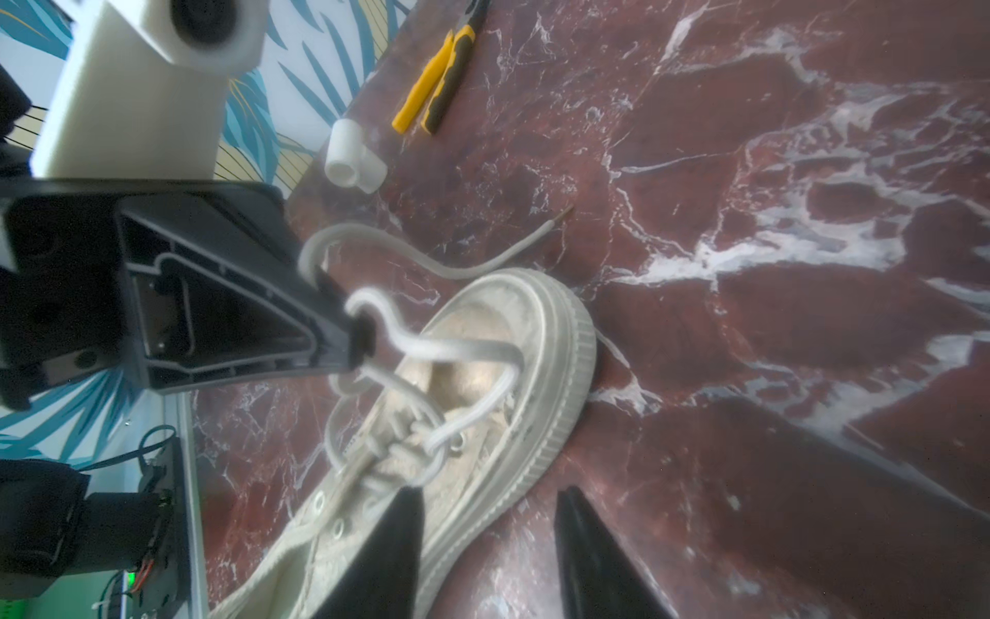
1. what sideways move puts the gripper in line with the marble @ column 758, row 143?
Right: 14.1 centimeters.
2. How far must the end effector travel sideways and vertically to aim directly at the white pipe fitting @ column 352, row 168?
Left: 14.0 centimeters / up: 4.5 centimeters.
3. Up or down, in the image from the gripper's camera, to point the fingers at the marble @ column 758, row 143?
Up.
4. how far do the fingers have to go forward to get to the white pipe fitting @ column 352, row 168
31.1 centimeters.
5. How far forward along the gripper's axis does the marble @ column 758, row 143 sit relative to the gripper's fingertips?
13.7 centimeters.
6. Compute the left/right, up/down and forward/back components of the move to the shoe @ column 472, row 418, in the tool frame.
Left: 0.7 centimeters / down: 2.2 centimeters / forward: 5.4 centimeters.
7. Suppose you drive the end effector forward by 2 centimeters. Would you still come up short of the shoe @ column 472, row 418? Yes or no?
Yes.
